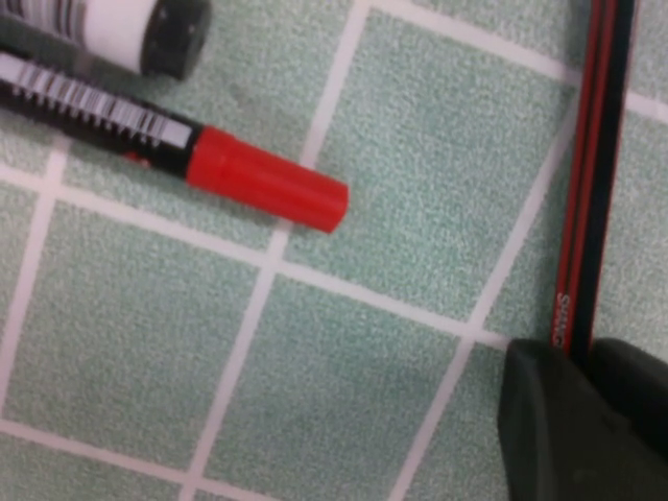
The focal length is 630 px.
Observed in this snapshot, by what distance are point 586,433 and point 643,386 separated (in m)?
0.024

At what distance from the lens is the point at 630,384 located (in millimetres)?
98

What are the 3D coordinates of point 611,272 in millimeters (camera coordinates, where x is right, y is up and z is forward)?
(49, -2, 110)

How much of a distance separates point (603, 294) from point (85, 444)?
0.096 m

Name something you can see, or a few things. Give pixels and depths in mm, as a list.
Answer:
- pen (591,189): 101 mm
- red-capped marker (260,189): 92 mm

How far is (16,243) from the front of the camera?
0.339ft

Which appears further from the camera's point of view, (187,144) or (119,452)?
(119,452)

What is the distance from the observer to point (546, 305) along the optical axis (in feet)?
0.363

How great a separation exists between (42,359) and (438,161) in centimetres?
7.5

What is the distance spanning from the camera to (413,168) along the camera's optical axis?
104 millimetres

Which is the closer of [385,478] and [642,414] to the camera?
[642,414]

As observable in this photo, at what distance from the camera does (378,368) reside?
0.113 metres

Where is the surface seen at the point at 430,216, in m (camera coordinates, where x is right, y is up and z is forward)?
(0.017, 0.007, 0.106)

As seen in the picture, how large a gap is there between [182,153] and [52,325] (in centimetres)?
4.1

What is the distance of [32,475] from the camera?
0.116 m

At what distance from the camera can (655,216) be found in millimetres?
107

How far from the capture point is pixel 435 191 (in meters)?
0.105
